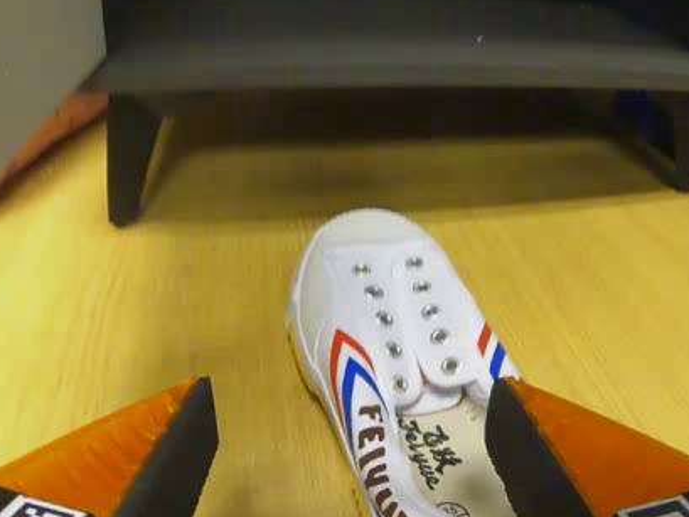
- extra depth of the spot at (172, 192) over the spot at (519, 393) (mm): 235
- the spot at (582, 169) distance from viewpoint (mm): 439
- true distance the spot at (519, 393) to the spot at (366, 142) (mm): 354
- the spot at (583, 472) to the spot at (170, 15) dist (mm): 397
